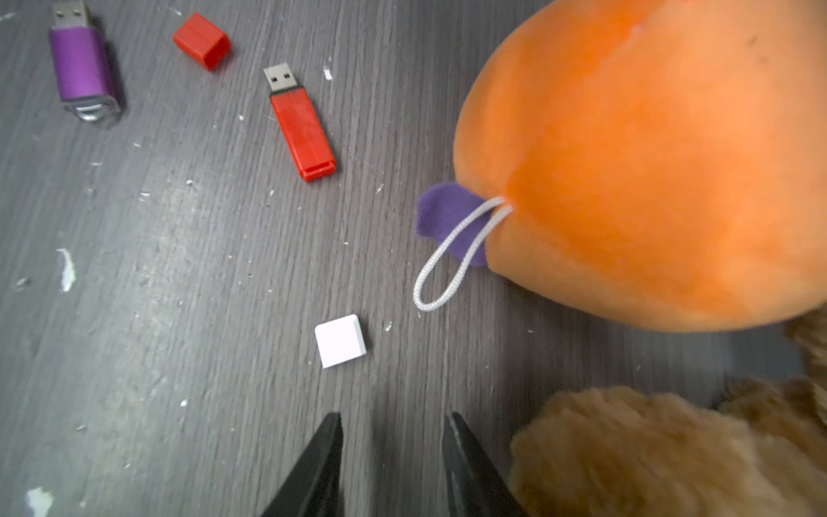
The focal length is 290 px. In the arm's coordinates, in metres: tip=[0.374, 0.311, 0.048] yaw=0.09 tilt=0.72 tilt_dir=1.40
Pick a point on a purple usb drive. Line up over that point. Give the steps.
Purple usb drive: at (76, 40)
Spot straight below the gripper: (384, 404)
Gap right in the image: about -0.136 m
Gap up in the image: about 0.140 m
Image right, in the arm's axes = (cos(yaw), sin(yaw)) = (cos(0.09), sin(0.09)) = (0.996, 0.090)
Image up, in the arm's axes = (-sin(yaw), cos(yaw)) = (-0.090, 0.996)
Move = gap right * image right + gap up * image up = -0.136 * (0.996, 0.090) + 0.140 * (-0.090, 0.996) = (-0.148, 0.127) m
Target = tip + move = (0.374, 0.311) + (-0.148, 0.127) = (0.226, 0.438) m
Distance to move = sqrt((-0.148)^2 + 0.127^2) = 0.195 m
Lined up before moving (within 0.02 m)? 0.195 >= 0.02, so no
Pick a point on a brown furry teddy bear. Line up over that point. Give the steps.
Brown furry teddy bear: at (616, 451)
Spot straight below the gripper: (384, 404)
Gap right in the image: about 0.054 m
Gap up in the image: about -0.001 m
Image right, in the arm's axes = (cos(yaw), sin(yaw)) = (cos(0.09), sin(0.09)) = (0.996, 0.090)
Image up, in the arm's axes = (-sin(yaw), cos(yaw)) = (-0.090, 0.996)
Move = gap right * image right + gap up * image up = 0.054 * (0.996, 0.090) + (-0.001) * (-0.090, 0.996) = (0.054, 0.004) m
Target = tip + move = (0.374, 0.311) + (0.054, 0.004) = (0.428, 0.315) m
Distance to move = sqrt(0.054^2 + 0.004^2) = 0.054 m
Lined up before moving (within 0.02 m)? 0.054 >= 0.02, so no
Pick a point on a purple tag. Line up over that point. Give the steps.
Purple tag: at (449, 201)
Spot straight below the gripper: (384, 404)
Gap right in the image: about 0.013 m
Gap up in the image: about 0.068 m
Image right, in the arm's axes = (cos(yaw), sin(yaw)) = (cos(0.09), sin(0.09)) = (0.996, 0.090)
Image up, in the arm's axes = (-sin(yaw), cos(yaw)) = (-0.090, 0.996)
Move = gap right * image right + gap up * image up = 0.013 * (0.996, 0.090) + 0.068 * (-0.090, 0.996) = (0.007, 0.069) m
Target = tip + move = (0.374, 0.311) + (0.007, 0.069) = (0.381, 0.380) m
Distance to move = sqrt(0.007^2 + 0.069^2) = 0.069 m
Lined up before moving (within 0.02 m)? 0.069 >= 0.02, so no
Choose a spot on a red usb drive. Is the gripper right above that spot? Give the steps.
Red usb drive: at (291, 103)
Spot straight below the gripper: (384, 404)
Gap right in the image: about -0.047 m
Gap up in the image: about 0.124 m
Image right, in the arm's axes = (cos(yaw), sin(yaw)) = (cos(0.09), sin(0.09)) = (0.996, 0.090)
Image up, in the arm's axes = (-sin(yaw), cos(yaw)) = (-0.090, 0.996)
Move = gap right * image right + gap up * image up = -0.047 * (0.996, 0.090) + 0.124 * (-0.090, 0.996) = (-0.058, 0.119) m
Target = tip + move = (0.374, 0.311) + (-0.058, 0.119) = (0.316, 0.430) m
Distance to move = sqrt((-0.058)^2 + 0.119^2) = 0.132 m
Lined up (within 0.02 m)? 0.132 >= 0.02, so no
